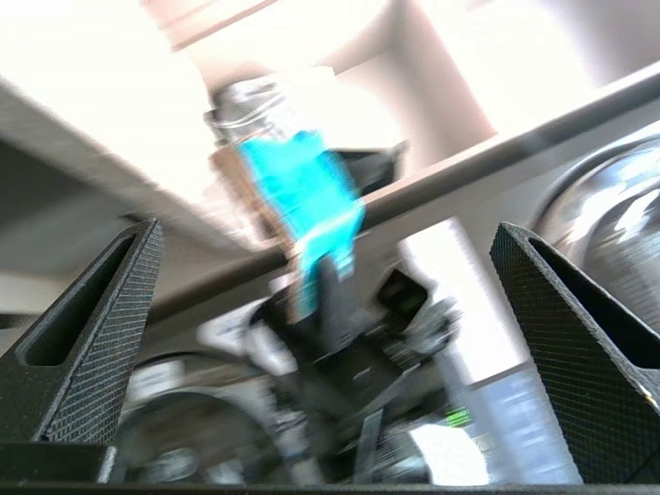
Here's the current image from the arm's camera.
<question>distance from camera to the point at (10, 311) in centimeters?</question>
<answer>Depth: 74.9 cm.</answer>
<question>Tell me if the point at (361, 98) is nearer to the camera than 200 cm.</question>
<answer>yes</answer>
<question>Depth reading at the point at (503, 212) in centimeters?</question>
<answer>I'd say 78.8 cm.</answer>
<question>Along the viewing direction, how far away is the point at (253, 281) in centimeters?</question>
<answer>The point at (253, 281) sits about 86.6 cm away.</answer>
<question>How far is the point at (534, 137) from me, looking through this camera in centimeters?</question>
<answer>About 78.7 cm.</answer>
